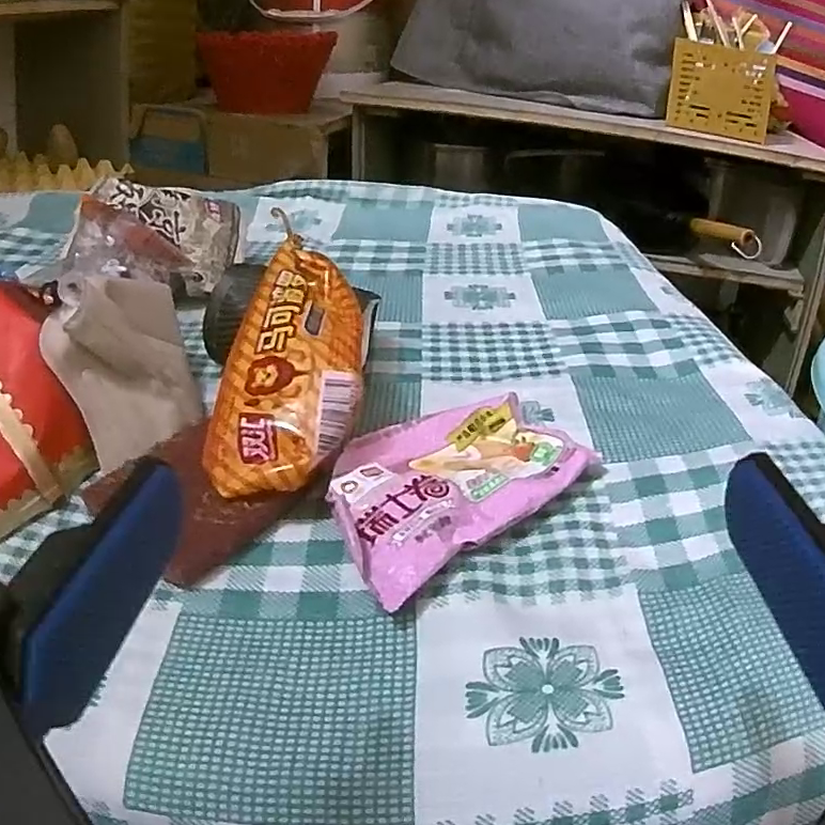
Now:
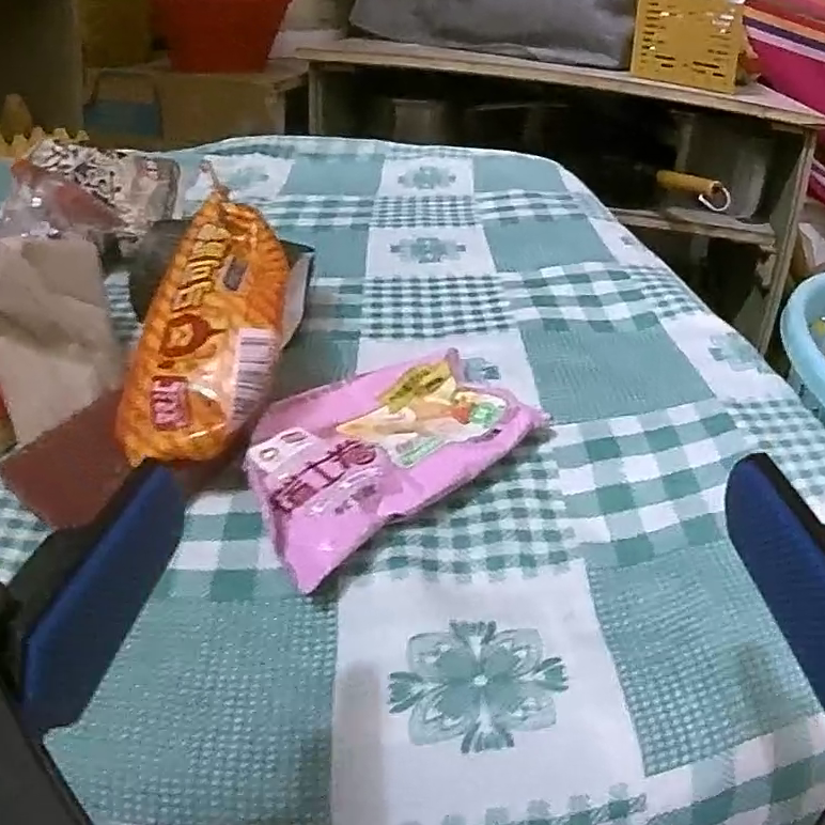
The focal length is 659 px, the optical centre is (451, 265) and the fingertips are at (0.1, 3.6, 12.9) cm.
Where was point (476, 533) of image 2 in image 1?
[538, 560]
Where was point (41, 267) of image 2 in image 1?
[123, 306]
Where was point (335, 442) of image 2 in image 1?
[410, 477]
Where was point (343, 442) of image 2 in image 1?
[418, 477]
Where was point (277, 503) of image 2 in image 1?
[361, 532]
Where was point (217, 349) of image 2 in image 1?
[301, 389]
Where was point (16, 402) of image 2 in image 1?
[100, 432]
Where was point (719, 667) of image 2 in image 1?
[757, 679]
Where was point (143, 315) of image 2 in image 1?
[222, 354]
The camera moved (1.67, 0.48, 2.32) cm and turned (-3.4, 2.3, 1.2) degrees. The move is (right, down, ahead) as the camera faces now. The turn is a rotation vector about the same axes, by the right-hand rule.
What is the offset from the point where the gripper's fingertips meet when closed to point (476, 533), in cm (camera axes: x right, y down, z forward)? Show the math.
Same point in image 1: (538, 560)
Lens distortion: too large to triangulate
Depth ≈ 20.7 cm
Right of the camera ≈ 0.8 cm
Down from the camera ≈ 9.0 cm
Offset = (right, down, depth) − fingertips = (0.8, 9.0, 20.7) − (0.1, 3.6, 12.9) = (0.7, 5.4, 7.8) cm
Between the fingers? no
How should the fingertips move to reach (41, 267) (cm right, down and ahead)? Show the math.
Same point in image 1: (123, 306)
Lens distortion: too large to triangulate
Depth ≈ 24.3 cm
Right of the camera ≈ -17.6 cm
Down from the camera ≈ 0.1 cm
Offset = (right, down, depth) − fingertips = (-17.6, 0.1, 24.3) − (0.1, 3.6, 12.9) = (-17.7, -3.5, 11.4) cm
Between the fingers? no
